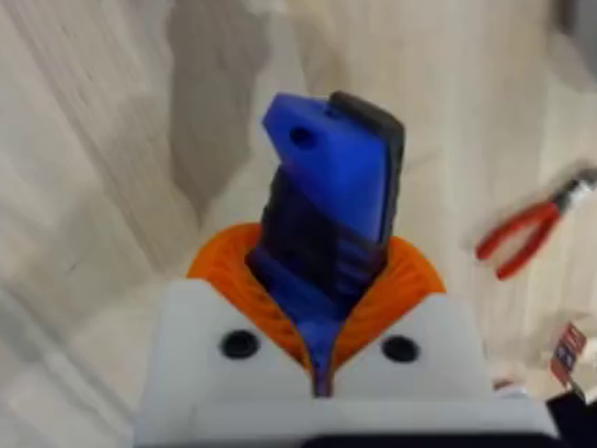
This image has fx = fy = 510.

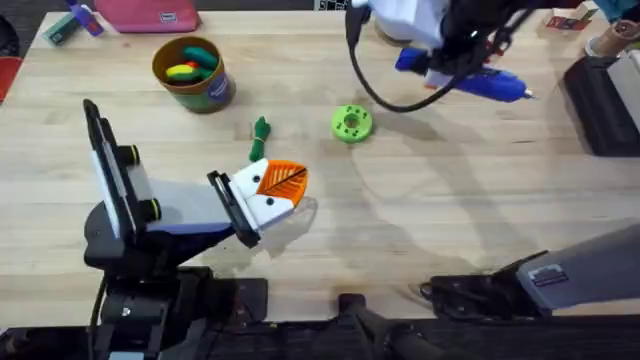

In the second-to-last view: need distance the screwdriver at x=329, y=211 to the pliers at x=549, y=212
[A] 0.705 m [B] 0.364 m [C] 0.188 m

B

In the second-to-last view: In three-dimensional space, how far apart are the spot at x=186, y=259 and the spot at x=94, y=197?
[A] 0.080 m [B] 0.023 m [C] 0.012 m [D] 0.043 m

A

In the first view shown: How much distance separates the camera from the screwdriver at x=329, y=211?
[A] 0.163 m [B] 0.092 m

A

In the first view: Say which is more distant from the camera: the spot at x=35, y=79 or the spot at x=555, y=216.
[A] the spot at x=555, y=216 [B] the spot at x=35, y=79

A

